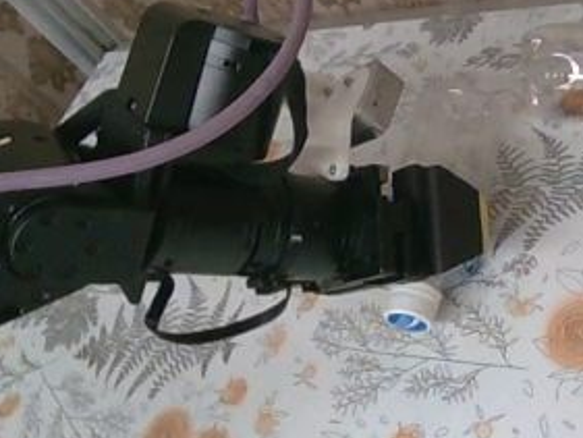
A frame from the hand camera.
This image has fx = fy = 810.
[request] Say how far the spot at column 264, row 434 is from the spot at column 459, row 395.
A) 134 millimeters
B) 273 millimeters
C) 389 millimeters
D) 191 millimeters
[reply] A
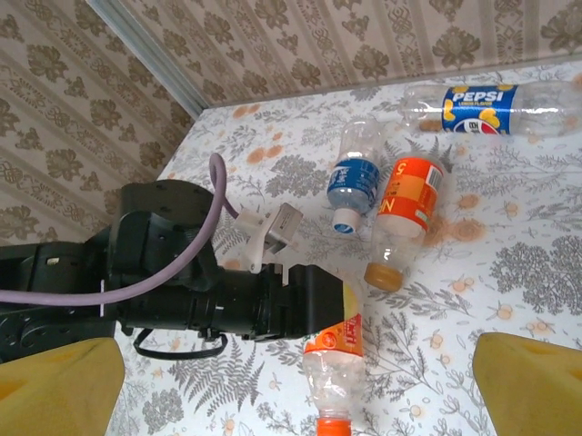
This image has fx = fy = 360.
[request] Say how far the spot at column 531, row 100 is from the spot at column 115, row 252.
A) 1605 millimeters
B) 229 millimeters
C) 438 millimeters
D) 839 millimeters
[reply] C
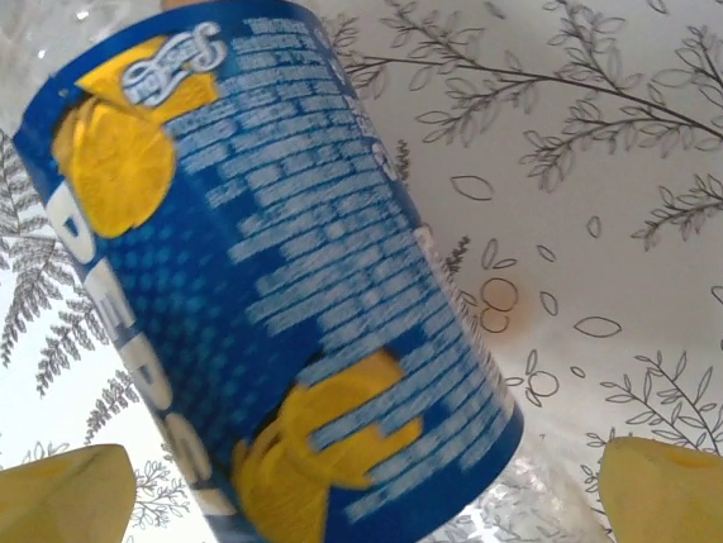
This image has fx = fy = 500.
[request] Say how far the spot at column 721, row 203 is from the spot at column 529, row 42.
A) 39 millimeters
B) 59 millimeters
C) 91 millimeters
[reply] B
